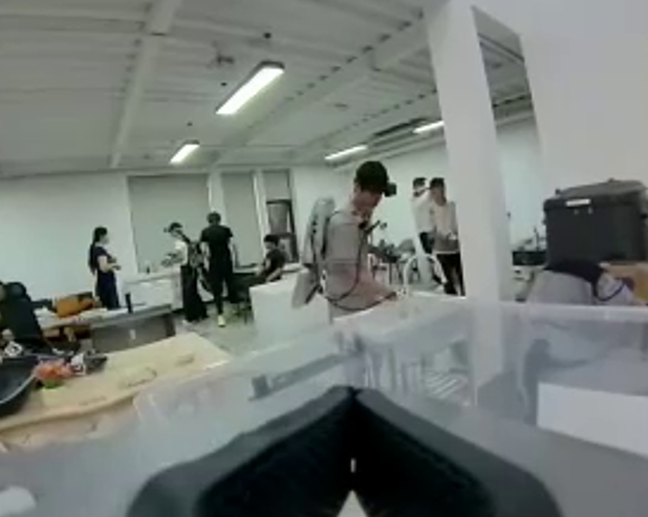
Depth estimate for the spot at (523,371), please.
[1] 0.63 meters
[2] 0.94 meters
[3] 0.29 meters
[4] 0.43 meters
4
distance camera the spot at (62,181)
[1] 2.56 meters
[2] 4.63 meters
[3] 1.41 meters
2
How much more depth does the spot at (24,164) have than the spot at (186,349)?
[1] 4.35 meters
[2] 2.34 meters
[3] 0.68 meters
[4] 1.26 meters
2
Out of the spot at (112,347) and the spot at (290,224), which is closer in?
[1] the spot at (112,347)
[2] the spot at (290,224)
1
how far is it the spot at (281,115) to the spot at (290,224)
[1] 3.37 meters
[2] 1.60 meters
2
